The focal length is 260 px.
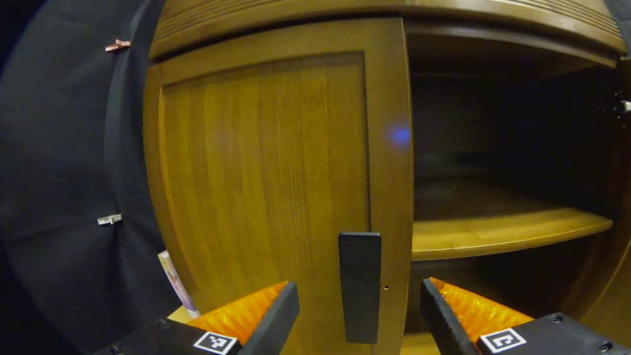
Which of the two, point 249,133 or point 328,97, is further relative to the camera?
point 249,133

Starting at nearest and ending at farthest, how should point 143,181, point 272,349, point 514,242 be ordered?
point 272,349 < point 514,242 < point 143,181

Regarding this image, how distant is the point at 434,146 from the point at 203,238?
462 mm

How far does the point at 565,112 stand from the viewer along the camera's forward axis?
0.211 meters

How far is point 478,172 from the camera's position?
460 mm

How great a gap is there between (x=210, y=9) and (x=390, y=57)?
7.84 inches

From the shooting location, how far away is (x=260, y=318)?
10.3 cm

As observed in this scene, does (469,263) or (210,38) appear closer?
(210,38)

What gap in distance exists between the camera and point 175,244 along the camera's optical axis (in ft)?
0.849

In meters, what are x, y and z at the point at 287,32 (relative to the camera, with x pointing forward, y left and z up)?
(0.179, 0.029, 0.137)

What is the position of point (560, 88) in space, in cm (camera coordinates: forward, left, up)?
(21.0, -35.3, 14.8)

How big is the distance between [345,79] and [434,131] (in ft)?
1.216

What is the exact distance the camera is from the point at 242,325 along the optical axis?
0.307ft

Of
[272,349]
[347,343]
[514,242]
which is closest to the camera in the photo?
[272,349]

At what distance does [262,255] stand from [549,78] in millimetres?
489

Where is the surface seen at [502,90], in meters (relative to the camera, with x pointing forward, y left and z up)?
(0.409, -0.405, 0.220)

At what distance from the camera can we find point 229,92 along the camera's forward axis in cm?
20.5

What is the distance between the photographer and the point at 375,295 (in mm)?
176

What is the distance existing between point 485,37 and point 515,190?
30.9 centimetres

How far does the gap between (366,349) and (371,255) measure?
201mm

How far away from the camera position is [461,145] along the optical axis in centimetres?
46.2

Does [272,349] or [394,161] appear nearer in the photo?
[272,349]

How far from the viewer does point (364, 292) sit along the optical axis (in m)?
0.178
